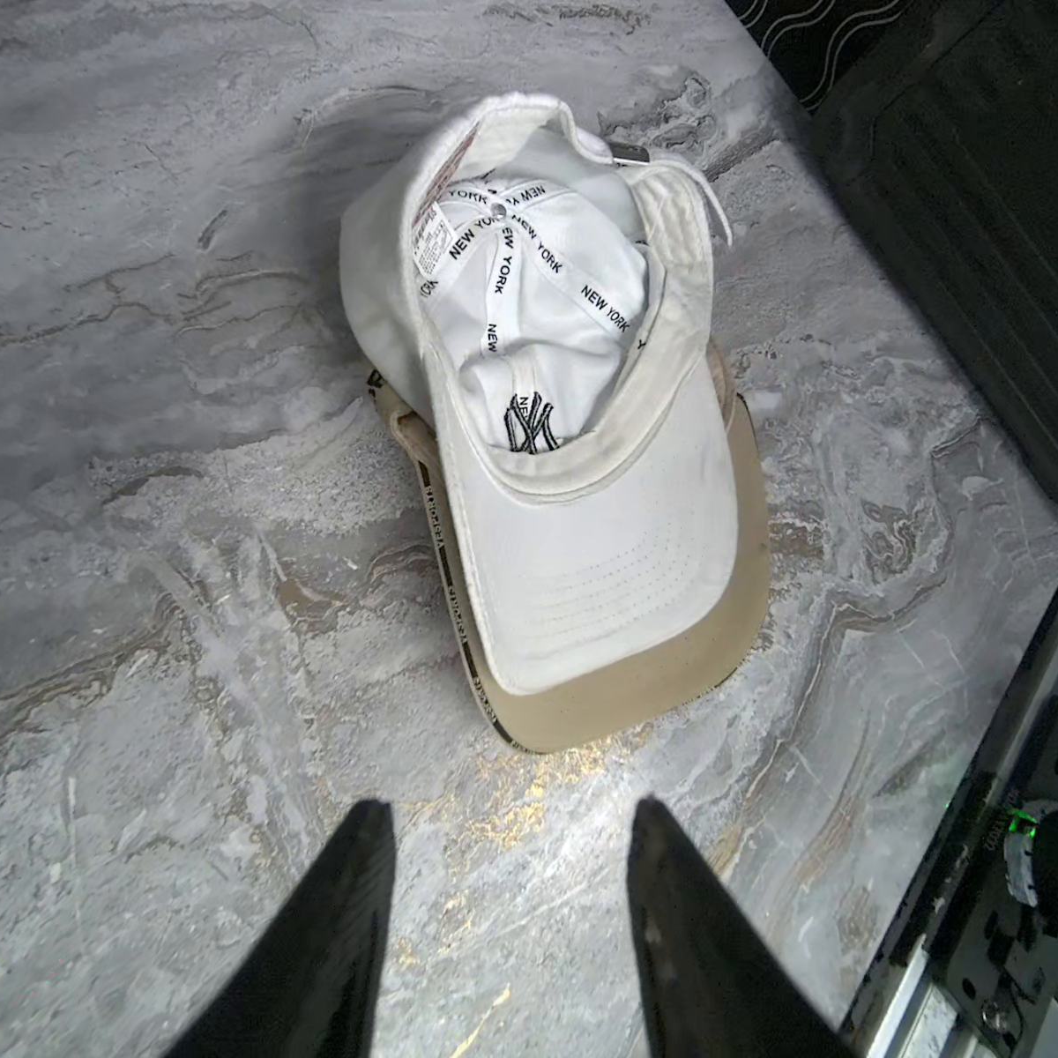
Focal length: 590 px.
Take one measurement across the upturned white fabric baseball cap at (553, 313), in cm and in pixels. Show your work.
True size ≈ 23.2 cm
Opposite edges: (471, 109), (683, 631)
Size in the image = sqrt((683 - 471)^2 + (631 - 109)^2) = 563 px
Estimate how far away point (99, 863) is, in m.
0.222
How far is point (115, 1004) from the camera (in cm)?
21.6
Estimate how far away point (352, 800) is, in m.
0.253
